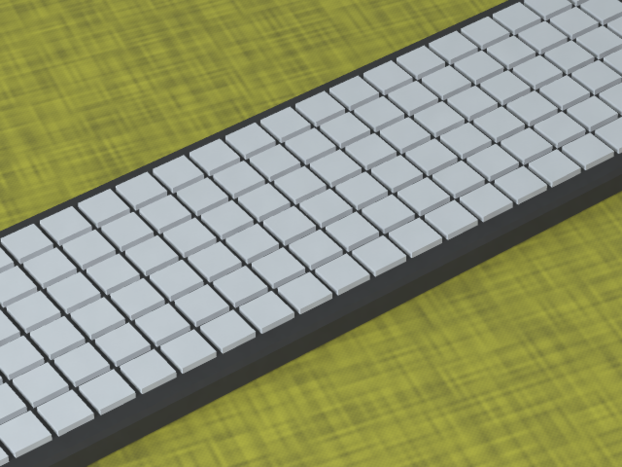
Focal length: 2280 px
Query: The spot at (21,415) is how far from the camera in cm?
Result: ~88.0 cm.
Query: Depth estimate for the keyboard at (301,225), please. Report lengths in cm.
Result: ~96.1 cm.
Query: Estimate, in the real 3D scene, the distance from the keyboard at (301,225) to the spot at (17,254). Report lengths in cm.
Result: ~12.0 cm.
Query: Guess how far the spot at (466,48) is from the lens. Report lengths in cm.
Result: ~105.2 cm.
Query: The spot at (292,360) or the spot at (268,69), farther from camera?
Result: The spot at (268,69).
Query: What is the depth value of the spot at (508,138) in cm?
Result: ~100.1 cm.
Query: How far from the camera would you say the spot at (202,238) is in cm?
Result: ~95.6 cm.
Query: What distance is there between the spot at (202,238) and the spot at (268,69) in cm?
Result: ~14.2 cm.
